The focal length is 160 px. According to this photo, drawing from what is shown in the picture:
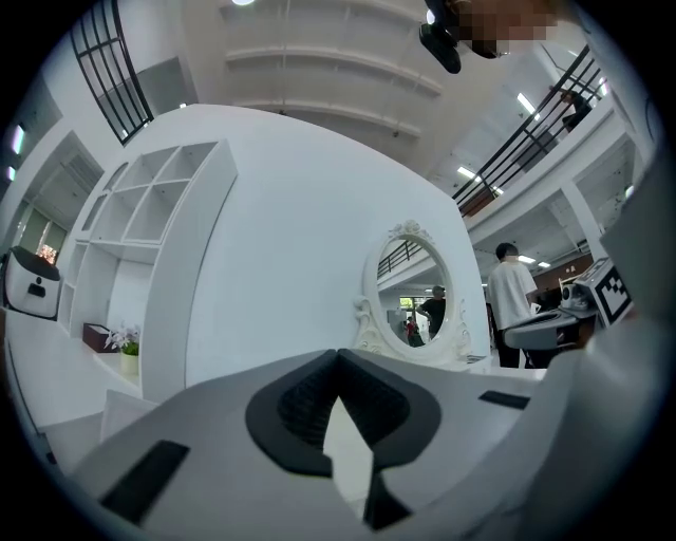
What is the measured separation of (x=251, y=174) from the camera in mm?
831

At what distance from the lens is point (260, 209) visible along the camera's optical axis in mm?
760

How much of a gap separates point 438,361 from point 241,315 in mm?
909

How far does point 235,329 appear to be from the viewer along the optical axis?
22.04 inches

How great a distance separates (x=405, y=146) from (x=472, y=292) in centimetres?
556.2

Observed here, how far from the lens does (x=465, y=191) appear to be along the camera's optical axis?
3231 millimetres

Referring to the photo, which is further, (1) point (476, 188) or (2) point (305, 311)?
(1) point (476, 188)

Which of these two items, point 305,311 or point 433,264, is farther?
point 433,264

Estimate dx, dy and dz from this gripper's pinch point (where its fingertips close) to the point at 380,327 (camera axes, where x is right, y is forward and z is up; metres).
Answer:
(0.172, 0.510, -0.190)

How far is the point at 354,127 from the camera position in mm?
3835

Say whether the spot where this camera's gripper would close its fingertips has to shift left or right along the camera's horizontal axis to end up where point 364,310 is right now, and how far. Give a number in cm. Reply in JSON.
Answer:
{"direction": "right", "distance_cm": 10.8}

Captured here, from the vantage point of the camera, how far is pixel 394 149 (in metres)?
4.426

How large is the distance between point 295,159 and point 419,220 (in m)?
0.935

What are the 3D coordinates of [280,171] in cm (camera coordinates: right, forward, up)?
(-35.4, 87.6, 60.4)

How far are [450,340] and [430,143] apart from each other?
5922mm

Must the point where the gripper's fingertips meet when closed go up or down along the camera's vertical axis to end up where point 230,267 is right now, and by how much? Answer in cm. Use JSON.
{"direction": "up", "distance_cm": 5.4}

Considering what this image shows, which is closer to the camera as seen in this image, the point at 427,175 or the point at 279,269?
the point at 279,269

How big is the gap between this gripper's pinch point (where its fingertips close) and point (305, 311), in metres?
0.564

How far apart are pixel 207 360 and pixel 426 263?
46.17 inches

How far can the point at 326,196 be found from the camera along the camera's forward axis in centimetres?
86.8

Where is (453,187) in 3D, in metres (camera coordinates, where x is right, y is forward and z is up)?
(4.719, 5.186, 3.265)

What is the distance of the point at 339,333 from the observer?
63.5cm

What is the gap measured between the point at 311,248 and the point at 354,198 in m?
0.431

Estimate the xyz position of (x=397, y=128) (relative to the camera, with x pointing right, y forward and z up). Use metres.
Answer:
(1.851, 3.754, 4.275)

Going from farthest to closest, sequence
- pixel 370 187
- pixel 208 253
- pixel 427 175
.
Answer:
1. pixel 427 175
2. pixel 370 187
3. pixel 208 253

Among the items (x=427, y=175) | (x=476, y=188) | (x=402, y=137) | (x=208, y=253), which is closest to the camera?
(x=208, y=253)

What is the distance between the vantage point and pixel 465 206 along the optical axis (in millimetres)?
3239
